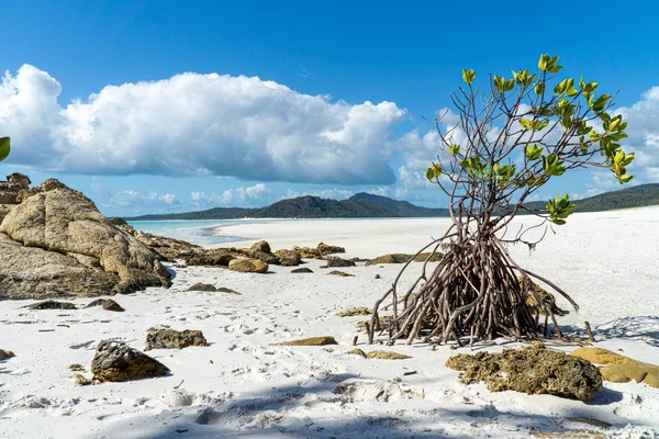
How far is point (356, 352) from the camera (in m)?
4.484
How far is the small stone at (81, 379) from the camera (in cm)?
358.1
